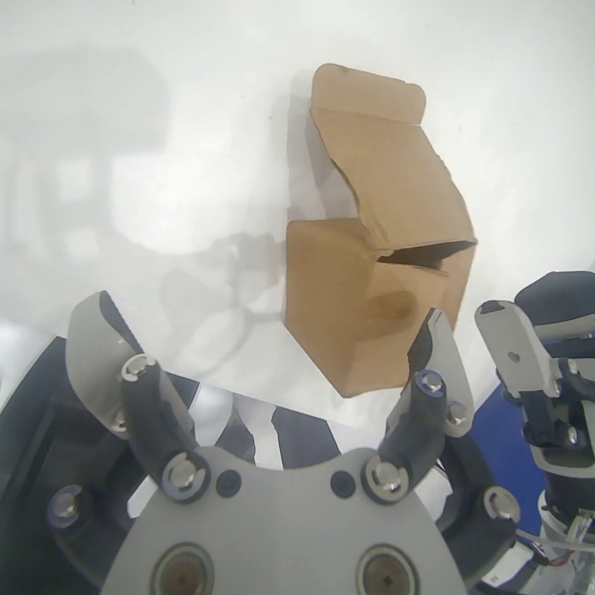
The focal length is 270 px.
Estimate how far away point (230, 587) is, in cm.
4.4
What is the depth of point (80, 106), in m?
0.113
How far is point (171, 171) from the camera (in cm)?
13.9
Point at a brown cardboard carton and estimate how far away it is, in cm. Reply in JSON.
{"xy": [365, 279], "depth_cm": 12.1}
